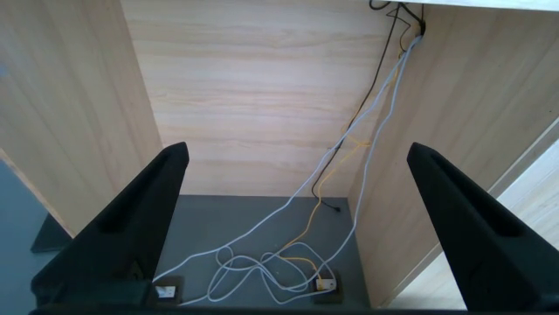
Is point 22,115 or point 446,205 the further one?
point 22,115

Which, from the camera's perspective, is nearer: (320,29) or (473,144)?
(473,144)

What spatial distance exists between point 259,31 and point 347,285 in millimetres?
841

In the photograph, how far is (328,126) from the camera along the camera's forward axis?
3.152 ft

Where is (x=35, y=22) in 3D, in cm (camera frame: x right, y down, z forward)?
(-37.2, -22.8, 45.3)

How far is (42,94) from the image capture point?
1.541ft

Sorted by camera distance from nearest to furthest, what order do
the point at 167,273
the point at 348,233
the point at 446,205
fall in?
the point at 446,205 → the point at 167,273 → the point at 348,233

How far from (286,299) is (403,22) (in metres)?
0.87

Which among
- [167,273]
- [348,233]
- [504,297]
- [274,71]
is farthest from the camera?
[348,233]

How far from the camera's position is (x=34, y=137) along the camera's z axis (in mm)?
459

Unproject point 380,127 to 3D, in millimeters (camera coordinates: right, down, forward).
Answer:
(313, -134, 923)

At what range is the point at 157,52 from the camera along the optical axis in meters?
0.77

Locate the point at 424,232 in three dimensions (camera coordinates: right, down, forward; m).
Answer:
(0.339, 0.144, 0.699)

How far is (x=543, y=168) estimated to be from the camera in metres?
0.44

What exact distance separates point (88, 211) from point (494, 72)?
805mm

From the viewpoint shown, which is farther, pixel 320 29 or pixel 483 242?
pixel 320 29

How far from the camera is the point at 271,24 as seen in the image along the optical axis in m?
0.73

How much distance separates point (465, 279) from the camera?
0.10 meters

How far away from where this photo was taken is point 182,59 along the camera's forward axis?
30.84 inches

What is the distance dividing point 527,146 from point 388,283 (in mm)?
565

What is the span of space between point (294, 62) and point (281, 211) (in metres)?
0.58

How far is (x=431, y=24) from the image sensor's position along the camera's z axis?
0.68m

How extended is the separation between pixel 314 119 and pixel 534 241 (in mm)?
877
